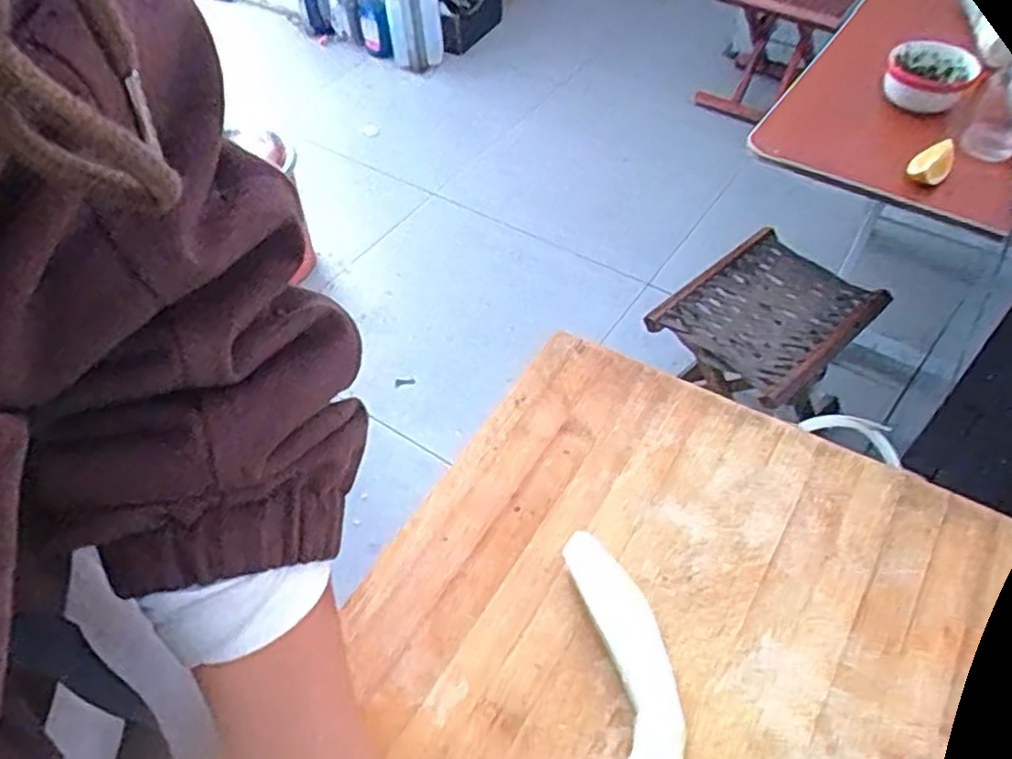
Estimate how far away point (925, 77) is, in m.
1.16
